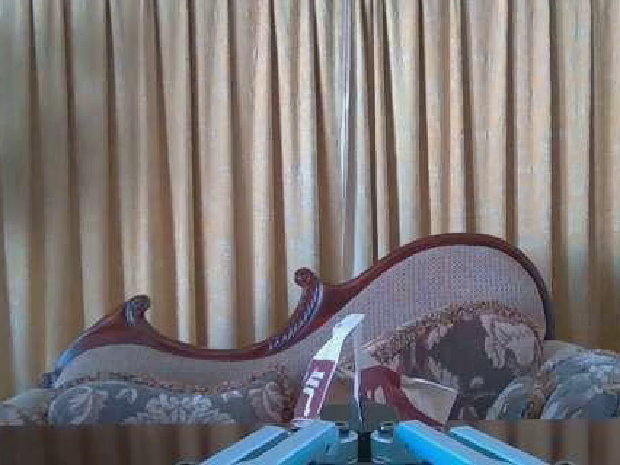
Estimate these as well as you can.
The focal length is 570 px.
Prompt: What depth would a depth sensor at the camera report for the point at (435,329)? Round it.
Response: 1.6 m

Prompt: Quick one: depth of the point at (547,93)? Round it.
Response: 2.4 m

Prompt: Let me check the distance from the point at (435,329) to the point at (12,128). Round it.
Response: 2.0 m

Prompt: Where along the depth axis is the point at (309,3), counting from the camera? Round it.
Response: 2.5 m

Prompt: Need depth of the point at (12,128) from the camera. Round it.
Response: 2.5 m

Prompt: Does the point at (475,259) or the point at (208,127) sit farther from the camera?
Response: The point at (208,127)

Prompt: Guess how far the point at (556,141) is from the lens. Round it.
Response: 2.4 m

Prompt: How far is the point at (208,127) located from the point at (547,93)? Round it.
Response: 1.4 m

